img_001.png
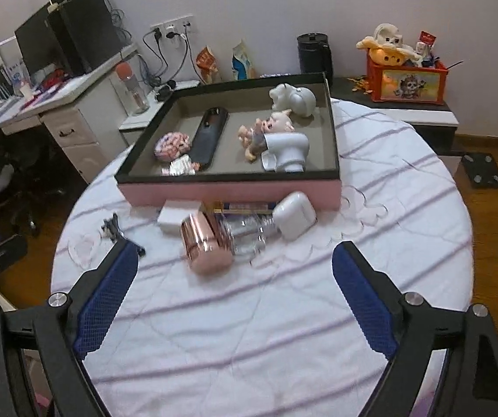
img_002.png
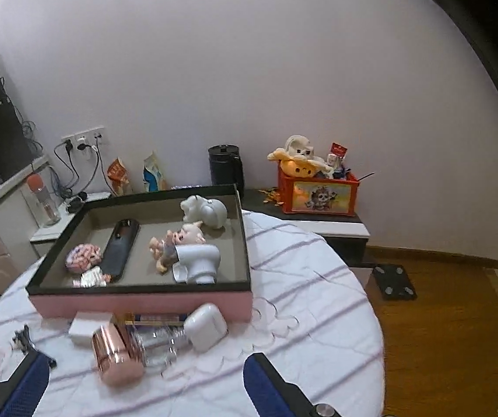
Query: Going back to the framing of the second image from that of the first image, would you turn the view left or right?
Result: Right.
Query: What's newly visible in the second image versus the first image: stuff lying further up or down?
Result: Up.
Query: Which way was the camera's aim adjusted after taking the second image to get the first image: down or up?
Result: Down.
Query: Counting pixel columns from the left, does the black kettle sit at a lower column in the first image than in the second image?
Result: No.
